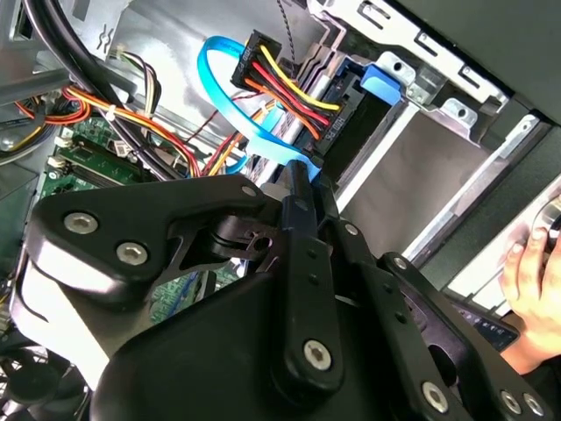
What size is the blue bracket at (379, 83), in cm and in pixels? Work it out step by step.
Physical size ~ 1.7 cm
Endpoints: (364, 74), (401, 97)
Size in the image = sqrt((401 - 364)**2 + (97 - 74)**2) = 44 px
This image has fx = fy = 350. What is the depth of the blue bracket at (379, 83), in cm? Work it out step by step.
Depth = focal length * physical size / size in the image = 350 * 1.7 / 44 = 13.5 cm
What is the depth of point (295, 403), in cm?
6.1
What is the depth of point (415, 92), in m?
0.145
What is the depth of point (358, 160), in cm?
16.4
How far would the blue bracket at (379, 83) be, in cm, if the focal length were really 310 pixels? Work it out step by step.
Depth = focal length * physical size / size in the image = 310 * 1.7 / 44 = 12.0 cm
